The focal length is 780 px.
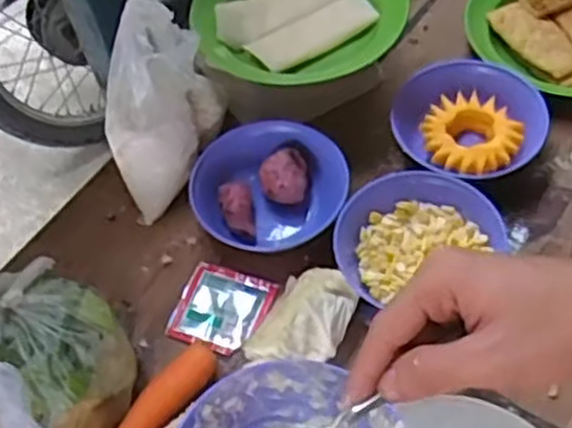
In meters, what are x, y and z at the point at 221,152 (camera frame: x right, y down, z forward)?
(-0.067, -0.064, 0.810)

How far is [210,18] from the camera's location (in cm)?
82.7

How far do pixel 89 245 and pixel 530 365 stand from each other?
0.552 meters

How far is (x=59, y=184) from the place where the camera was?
84.51 inches

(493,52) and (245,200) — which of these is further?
(493,52)

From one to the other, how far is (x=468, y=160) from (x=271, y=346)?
285 mm

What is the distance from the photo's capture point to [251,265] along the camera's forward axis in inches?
30.34

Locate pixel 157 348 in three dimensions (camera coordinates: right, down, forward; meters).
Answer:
(-0.119, 0.125, 0.727)

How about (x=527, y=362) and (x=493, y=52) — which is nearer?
(x=527, y=362)

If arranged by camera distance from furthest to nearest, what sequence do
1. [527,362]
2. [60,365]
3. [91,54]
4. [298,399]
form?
[91,54]
[60,365]
[298,399]
[527,362]

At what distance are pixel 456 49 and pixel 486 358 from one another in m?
0.679

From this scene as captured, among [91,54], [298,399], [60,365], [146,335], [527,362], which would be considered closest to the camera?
[527,362]

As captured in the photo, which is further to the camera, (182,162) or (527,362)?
(182,162)

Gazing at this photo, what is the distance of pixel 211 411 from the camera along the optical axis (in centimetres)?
49.0

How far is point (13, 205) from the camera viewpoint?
7.040ft

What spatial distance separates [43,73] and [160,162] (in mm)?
1567

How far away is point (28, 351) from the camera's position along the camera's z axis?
0.614 meters

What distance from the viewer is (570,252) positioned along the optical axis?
0.731 m

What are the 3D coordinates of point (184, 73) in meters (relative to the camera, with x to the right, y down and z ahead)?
(-0.100, -0.139, 0.768)

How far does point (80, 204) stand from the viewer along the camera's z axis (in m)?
0.841

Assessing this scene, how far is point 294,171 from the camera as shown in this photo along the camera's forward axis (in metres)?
0.777

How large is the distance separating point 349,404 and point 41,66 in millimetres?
2017

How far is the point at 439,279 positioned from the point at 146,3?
48.1 centimetres
